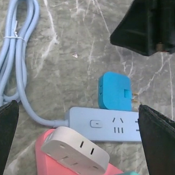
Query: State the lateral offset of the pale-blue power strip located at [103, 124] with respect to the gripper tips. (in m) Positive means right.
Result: 0.028
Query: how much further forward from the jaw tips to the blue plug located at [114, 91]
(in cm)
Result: 12.0
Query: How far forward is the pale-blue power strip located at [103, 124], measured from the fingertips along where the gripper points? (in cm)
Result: 5.6
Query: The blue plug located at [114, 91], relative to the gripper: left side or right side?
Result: right
